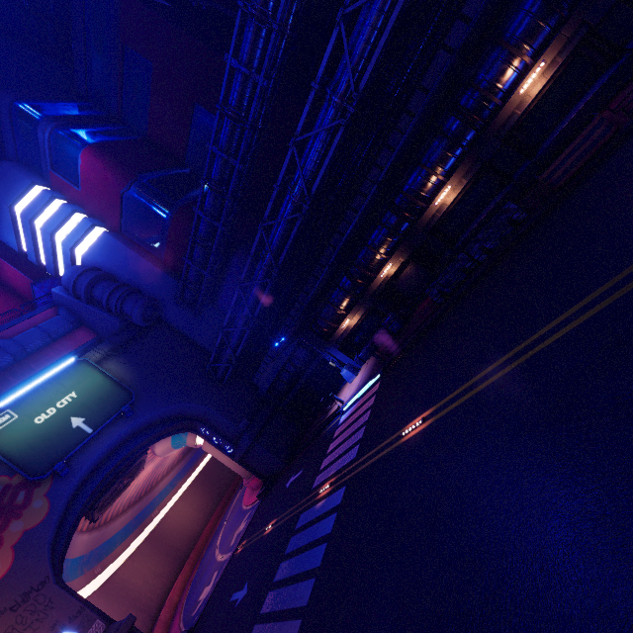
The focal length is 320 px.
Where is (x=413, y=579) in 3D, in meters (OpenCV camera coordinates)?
(1.95, 5.27, 6.35)

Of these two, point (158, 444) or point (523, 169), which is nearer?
point (523, 169)

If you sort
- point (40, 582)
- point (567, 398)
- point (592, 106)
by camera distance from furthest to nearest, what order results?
point (40, 582) > point (592, 106) > point (567, 398)

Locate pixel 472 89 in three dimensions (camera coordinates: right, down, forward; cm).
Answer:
(668, -974, 1358)

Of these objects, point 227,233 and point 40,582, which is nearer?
point 40,582

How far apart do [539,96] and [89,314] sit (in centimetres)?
3428

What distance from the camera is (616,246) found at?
23.0 feet

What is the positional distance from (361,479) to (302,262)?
14714mm

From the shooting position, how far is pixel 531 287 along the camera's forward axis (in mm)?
9195

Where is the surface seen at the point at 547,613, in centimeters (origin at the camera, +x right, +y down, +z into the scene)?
(291, 375, 399)

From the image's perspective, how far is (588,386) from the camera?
18.0 feet

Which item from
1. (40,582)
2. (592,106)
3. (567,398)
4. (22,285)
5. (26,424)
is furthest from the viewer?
(22,285)

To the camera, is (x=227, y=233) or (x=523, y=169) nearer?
(x=523, y=169)

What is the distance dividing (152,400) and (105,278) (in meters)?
11.8

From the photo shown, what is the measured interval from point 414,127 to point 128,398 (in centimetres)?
2607

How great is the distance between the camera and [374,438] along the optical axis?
12953 mm

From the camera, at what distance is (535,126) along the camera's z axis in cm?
1372

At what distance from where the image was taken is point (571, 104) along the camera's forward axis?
42.2ft

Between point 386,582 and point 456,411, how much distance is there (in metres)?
4.34

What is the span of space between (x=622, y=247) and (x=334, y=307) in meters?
15.9

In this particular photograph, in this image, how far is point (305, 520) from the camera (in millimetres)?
14367

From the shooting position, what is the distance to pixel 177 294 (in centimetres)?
3122

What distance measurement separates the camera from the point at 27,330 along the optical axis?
2700 cm
